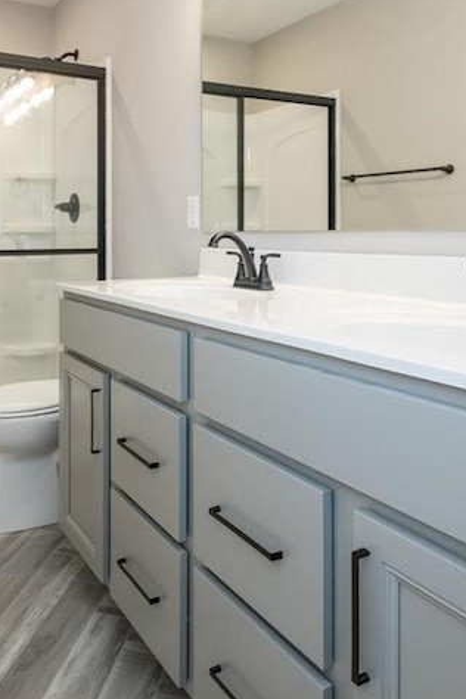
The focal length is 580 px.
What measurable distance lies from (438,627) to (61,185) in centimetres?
243

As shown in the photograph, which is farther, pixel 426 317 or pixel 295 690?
pixel 426 317

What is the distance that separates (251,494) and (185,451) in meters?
0.24

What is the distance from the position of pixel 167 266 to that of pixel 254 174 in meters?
0.62

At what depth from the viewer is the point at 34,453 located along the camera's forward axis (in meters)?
2.06

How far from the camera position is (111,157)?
8.55ft

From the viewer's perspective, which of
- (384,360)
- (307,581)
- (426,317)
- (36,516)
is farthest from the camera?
(36,516)

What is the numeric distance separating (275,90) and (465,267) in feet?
2.69

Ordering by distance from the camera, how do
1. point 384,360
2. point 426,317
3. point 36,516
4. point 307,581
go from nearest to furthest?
point 384,360
point 307,581
point 426,317
point 36,516

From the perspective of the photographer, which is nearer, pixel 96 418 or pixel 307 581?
pixel 307 581

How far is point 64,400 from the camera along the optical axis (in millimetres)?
1820

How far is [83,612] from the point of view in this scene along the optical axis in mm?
1683

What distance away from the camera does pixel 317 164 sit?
1.61m

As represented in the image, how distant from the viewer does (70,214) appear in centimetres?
265

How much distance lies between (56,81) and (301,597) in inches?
96.6

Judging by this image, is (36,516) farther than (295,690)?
Yes

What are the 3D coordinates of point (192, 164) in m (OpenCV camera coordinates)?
(-0.16, -0.69, 2.06)

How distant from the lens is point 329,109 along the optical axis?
5.05ft

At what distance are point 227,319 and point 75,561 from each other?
1242 millimetres

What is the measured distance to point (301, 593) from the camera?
939 mm

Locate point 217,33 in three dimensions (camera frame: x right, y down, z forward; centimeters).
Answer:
(-5, -108, 183)

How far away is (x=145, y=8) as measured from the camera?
222 cm

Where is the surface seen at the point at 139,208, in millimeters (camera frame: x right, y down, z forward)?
(-418, -629, 2443)
